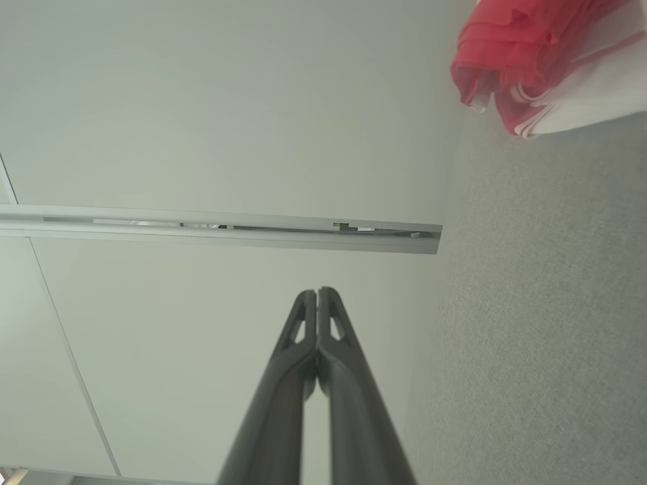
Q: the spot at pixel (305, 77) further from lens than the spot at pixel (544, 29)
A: yes
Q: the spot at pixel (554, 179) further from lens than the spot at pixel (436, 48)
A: no
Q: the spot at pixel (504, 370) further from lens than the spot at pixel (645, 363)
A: yes
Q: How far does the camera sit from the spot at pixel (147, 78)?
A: 543 mm
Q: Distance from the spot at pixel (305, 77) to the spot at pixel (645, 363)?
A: 532 mm
